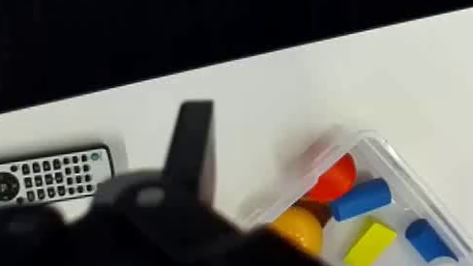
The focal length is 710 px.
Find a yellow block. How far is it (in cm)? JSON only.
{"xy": [378, 234], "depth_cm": 76.4}
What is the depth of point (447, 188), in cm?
79.6
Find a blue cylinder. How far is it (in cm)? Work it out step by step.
Location: (366, 197)
Endpoints: (331, 210), (389, 188)
Apparent size = sqrt((389 - 331)**2 + (210 - 188)**2) = 62 px
Real size ~ 6.6 cm
Depth = focal length * real size / apparent size = 710 * 6.6 / 62 = 75.6 cm
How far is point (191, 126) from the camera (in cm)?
14.3
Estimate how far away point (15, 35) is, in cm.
155.8
